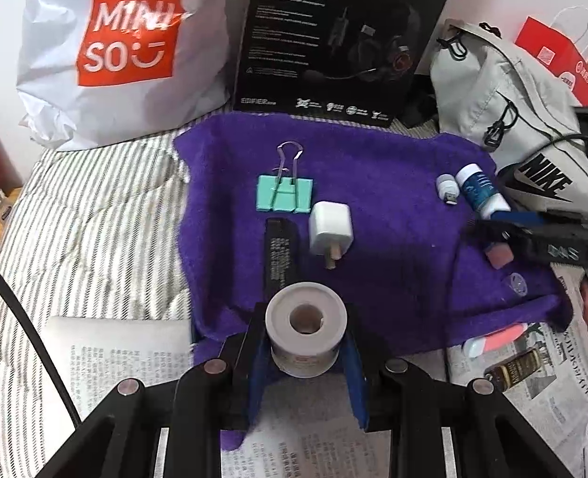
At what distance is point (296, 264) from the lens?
19.2 cm

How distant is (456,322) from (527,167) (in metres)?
0.256

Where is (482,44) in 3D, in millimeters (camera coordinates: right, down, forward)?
(232, -243, 241)

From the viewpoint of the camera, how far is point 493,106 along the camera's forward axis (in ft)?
0.862

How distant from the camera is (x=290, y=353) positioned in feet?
0.297

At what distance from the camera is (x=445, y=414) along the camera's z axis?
6.1 cm

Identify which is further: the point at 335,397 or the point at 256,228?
the point at 256,228

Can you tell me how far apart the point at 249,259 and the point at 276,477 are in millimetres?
142

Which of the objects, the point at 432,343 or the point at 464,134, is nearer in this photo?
the point at 432,343

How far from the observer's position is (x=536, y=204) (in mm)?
312

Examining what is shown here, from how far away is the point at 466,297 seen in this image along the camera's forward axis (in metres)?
0.213

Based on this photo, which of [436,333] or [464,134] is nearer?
[436,333]

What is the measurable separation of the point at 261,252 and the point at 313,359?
4.64 inches

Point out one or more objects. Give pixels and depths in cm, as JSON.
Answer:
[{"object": "solder spool", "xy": [306, 324], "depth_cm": 10.8}]

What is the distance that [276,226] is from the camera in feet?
0.673

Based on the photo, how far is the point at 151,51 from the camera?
0.550ft

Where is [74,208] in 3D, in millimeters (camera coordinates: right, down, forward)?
(-188, -26, 196)

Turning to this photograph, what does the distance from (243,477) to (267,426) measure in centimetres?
3.5
